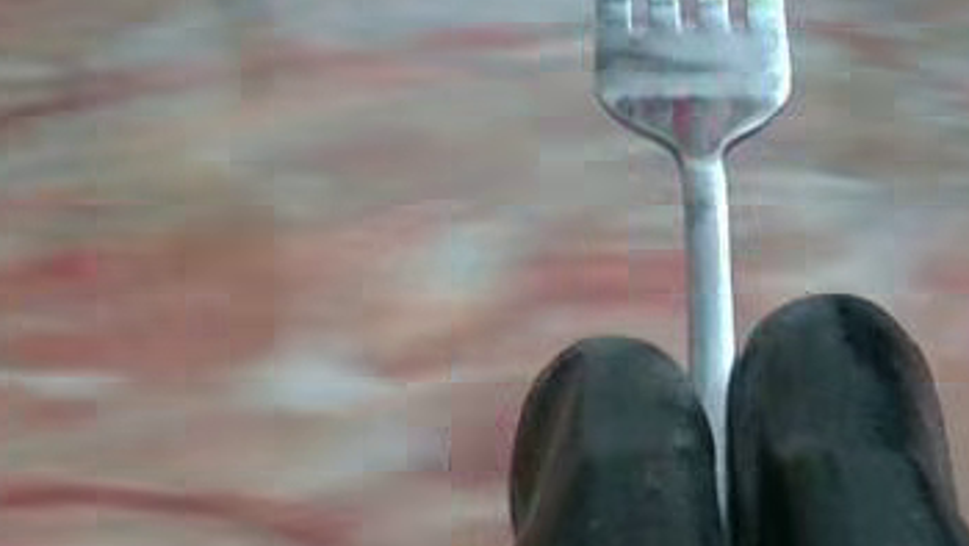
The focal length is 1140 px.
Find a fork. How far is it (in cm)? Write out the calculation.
Pixel: (693, 31)
Edge pixels: (604, 109), (782, 109)
Apparent size = 782 - 604 = 178 px
Real size ~ 2.0 cm
Depth = focal length * real size / apparent size = 1140 * 2.0 / 178 = 12.8 cm
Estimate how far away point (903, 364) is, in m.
0.092
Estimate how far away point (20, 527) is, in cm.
25.2
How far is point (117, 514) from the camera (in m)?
0.253
